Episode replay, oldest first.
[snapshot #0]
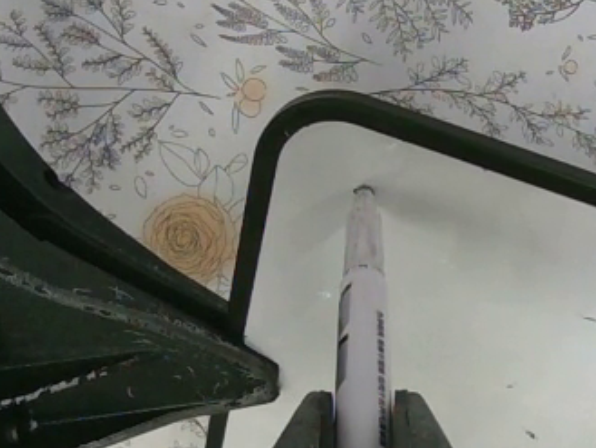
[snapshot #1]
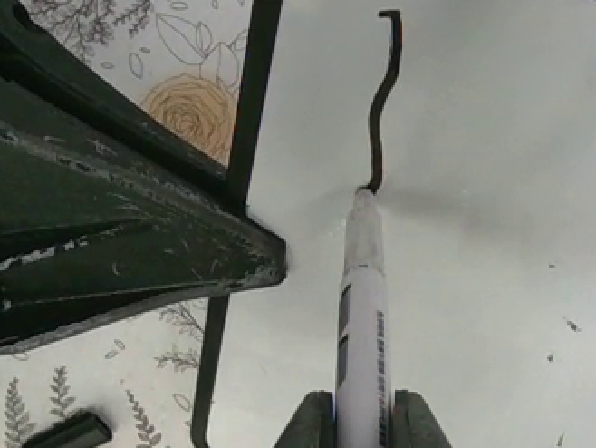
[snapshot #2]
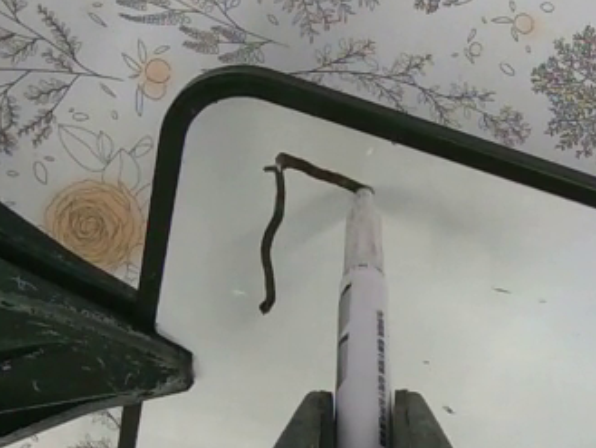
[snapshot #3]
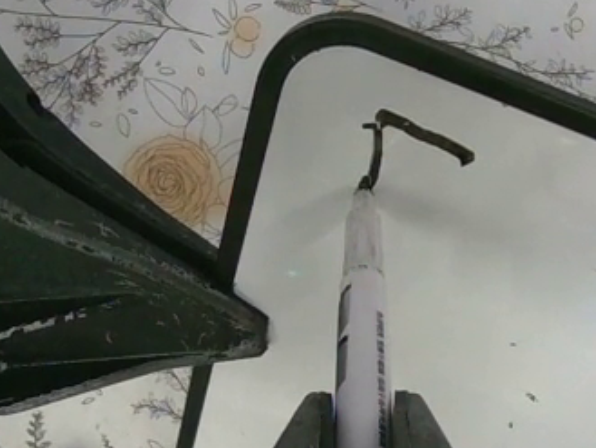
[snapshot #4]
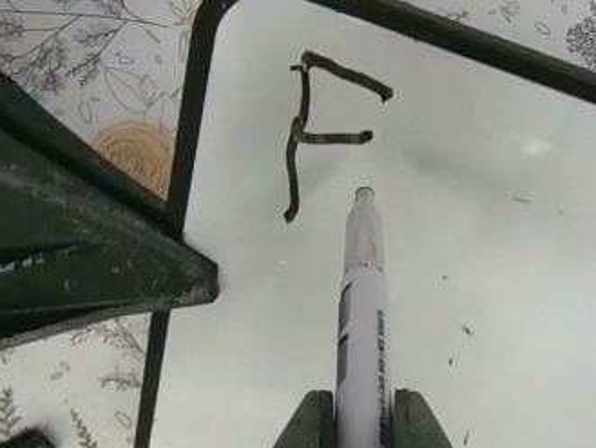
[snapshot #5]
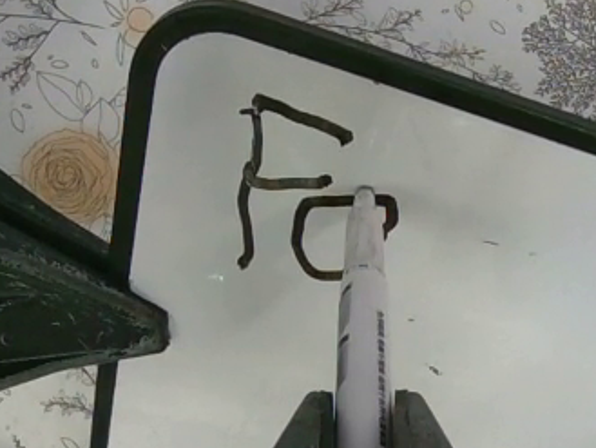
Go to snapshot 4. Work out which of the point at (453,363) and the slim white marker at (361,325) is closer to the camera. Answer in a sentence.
The slim white marker at (361,325) is closer to the camera.

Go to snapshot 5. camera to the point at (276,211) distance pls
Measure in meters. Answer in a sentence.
It's about 0.189m away.

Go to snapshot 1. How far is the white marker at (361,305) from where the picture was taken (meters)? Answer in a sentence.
I'd estimate 0.149m.

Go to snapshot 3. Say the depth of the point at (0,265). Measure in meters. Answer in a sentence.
Its depth is about 0.195m.

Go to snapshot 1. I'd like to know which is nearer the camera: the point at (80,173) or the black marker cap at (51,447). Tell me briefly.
The point at (80,173), I think.

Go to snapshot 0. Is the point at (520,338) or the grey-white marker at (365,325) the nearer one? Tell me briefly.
The grey-white marker at (365,325), it seems.

